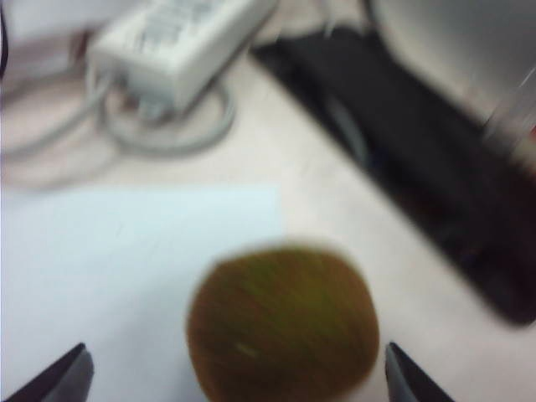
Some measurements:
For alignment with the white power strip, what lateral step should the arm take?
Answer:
Left 5.6 cm.
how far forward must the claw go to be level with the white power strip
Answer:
18.1 cm.
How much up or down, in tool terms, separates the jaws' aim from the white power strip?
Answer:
Up 4.1 cm.
